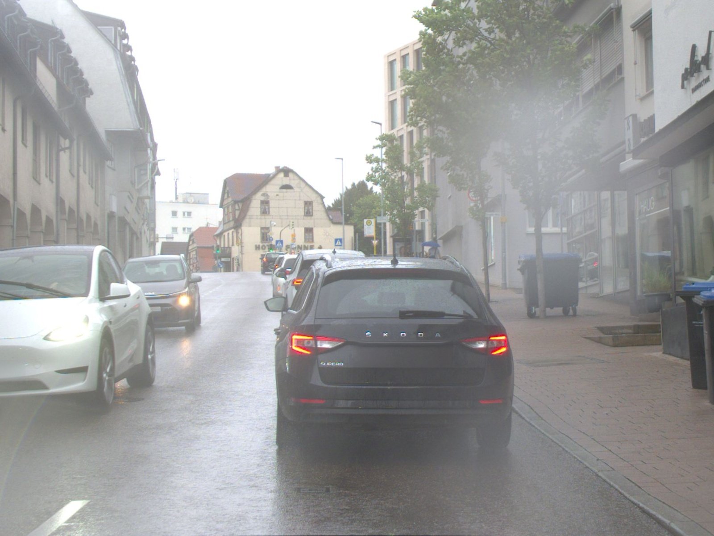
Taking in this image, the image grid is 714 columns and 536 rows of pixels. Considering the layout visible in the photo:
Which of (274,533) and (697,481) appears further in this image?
(697,481)

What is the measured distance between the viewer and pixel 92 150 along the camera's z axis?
63.0 meters

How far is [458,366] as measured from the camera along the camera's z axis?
33.9ft

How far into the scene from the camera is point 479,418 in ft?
34.3

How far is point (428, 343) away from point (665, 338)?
1291cm

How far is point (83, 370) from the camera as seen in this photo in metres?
14.0

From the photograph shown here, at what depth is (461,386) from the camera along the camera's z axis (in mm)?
10586

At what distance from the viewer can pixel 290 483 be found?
33.2ft

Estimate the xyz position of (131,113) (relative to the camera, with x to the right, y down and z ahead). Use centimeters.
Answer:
(-1092, -744, 7391)

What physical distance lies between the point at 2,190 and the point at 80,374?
2790 cm

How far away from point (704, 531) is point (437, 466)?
2621 mm

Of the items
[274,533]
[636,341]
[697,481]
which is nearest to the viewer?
[274,533]

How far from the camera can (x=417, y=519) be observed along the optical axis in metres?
10.4

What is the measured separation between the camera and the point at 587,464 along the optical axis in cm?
1041

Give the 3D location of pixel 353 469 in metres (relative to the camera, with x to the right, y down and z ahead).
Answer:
(-0.02, 1.38, 10.57)

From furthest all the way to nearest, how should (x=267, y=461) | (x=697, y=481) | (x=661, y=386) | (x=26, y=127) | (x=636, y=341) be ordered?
(x=26, y=127) → (x=636, y=341) → (x=661, y=386) → (x=267, y=461) → (x=697, y=481)

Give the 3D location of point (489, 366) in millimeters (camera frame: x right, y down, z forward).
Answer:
(913, 670, 10523)

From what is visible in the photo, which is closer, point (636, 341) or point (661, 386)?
point (661, 386)

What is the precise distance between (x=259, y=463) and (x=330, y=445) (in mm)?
523

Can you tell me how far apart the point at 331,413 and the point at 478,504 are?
45.8 inches

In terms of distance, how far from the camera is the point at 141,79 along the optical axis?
74.1 metres

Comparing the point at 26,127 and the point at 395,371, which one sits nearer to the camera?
the point at 395,371

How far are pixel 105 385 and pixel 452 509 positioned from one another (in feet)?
17.6
